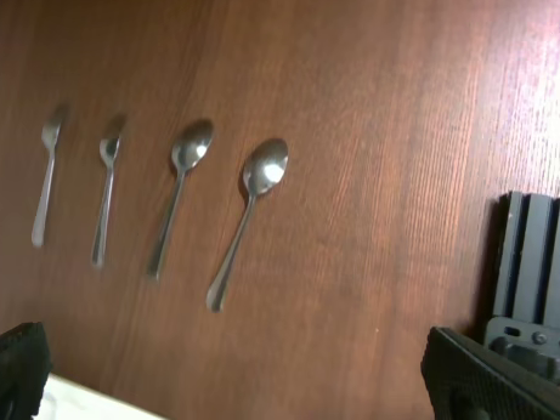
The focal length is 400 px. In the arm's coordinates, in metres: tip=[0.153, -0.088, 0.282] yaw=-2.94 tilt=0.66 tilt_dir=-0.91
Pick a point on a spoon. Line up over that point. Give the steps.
Spoon: pixel (266, 163)
Going straight down, the gripper lands at: (337, 283)
Offset right in the image ≈ -0.067 m
Offset up in the image ≈ 0.122 m
Image right, in the arm's axes = (cos(yaw), sin(yaw)) = (cos(-2.94), sin(-2.94)) = (-0.980, -0.200)
Image up, in the arm's axes = (-sin(yaw), cos(yaw)) = (0.200, -0.980)
Move = offset right × image right + offset up × image up = -0.067 × (-0.980, -0.200) + 0.122 × (0.200, -0.980) = (0.090, -0.106) m
New position = tip + move = (0.153, -0.088) + (0.090, -0.106) = (0.243, -0.194) m
Length of the move = √(0.090² + (-0.106)²) = 0.139 m
Lined up before the move (within 0.02 m)? 0.139 ≥ 0.02, so no
